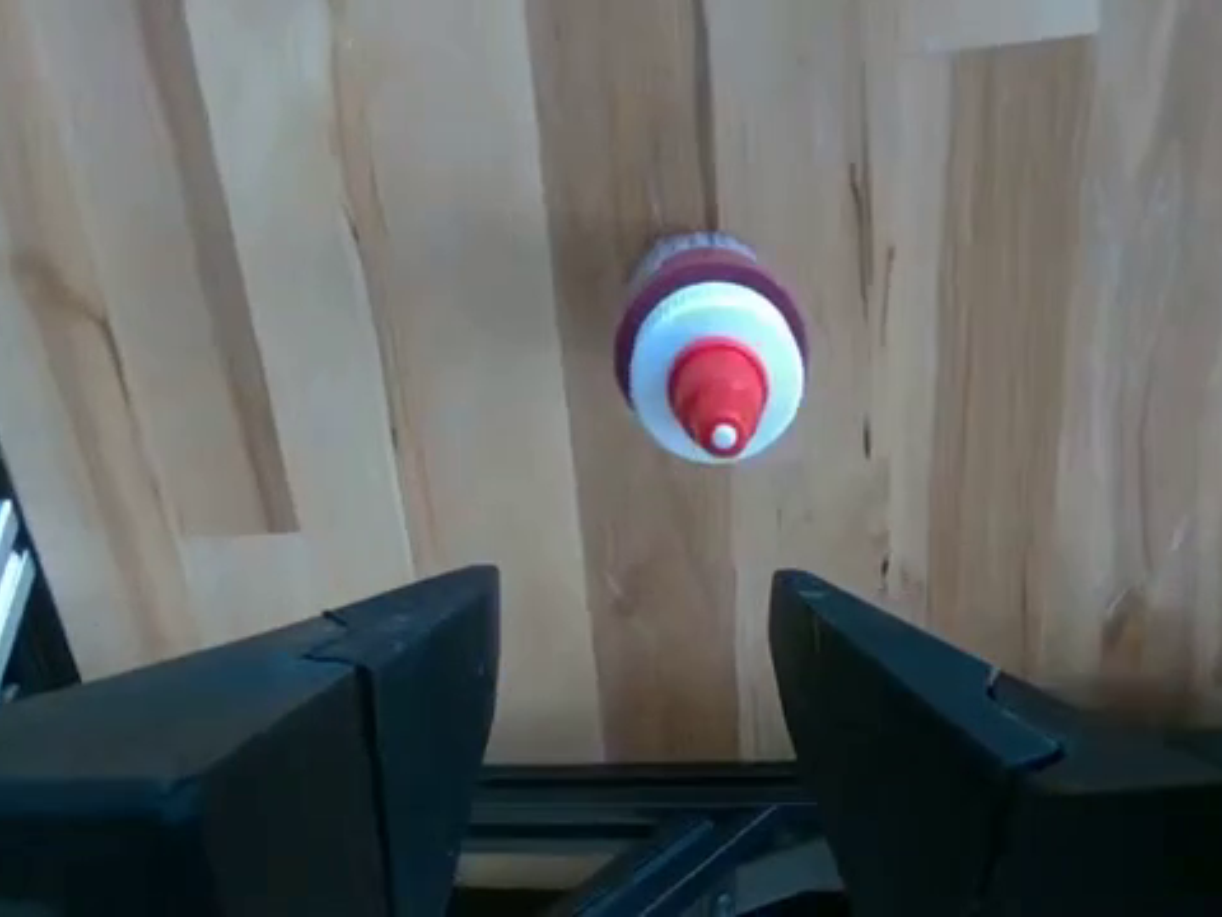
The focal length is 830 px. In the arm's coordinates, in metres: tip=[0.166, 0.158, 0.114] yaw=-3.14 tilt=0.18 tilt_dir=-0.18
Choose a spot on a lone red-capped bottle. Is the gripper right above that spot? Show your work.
Lone red-capped bottle: pixel (709, 370)
Going straight down, the gripper lands at: (685, 383)
Gap right in the picture ≈ 0.006 m
Gap up in the picture ≈ 0.026 m
Picture right, in the arm's axes = (cos(yaw), sin(yaw)) = (cos(-3.14), sin(-3.14)) = (-1.000, -0.002)
Picture up, in the arm's axes = (-sin(yaw), cos(yaw)) = (0.002, -1.000)
Move = gap right × picture right + gap up × picture up = 0.006 × (-1.000, -0.002) + 0.026 × (0.002, -1.000) = (-0.006, -0.026) m
New position = tip + move = (0.166, 0.158) + (-0.006, -0.026) = (0.160, 0.132) m
Distance to move = √((-0.006)² + (-0.026)²) = 0.027 m
Lined up (within 0.02 m)? 0.027 ≥ 0.02, so no
